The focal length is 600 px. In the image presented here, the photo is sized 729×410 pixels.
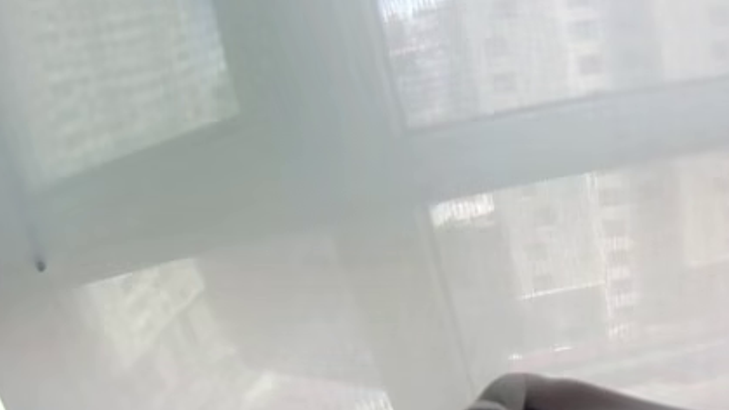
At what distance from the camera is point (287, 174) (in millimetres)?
495

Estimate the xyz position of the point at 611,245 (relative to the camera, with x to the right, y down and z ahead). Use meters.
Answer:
(0.204, 0.032, 0.467)

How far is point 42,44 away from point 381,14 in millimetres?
327

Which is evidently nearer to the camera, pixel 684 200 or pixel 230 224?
pixel 684 200

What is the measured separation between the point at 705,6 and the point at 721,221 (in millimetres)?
185

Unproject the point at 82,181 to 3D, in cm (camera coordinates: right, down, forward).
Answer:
(-27.3, -2.8, 53.2)

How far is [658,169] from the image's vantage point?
441mm

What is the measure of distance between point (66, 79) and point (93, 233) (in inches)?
5.84

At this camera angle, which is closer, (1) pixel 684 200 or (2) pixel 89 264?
(1) pixel 684 200

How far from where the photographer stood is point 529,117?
44.9 cm

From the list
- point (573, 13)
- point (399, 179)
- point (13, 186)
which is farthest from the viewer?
point (13, 186)

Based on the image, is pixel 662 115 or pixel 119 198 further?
pixel 119 198

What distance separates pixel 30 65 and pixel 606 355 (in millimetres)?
613

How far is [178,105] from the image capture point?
49.4 cm

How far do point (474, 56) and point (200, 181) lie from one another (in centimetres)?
25.0

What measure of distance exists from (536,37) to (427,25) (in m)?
0.083

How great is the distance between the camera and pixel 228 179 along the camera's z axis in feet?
1.657

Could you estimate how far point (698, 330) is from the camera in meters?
0.475

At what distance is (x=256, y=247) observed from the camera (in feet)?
1.702

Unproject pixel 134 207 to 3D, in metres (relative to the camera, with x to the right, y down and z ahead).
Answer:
(-0.215, -0.002, 0.529)

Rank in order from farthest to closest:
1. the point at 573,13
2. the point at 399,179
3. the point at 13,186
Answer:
the point at 13,186 > the point at 399,179 > the point at 573,13

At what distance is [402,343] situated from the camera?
525 millimetres

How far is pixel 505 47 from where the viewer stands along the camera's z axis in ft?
1.434
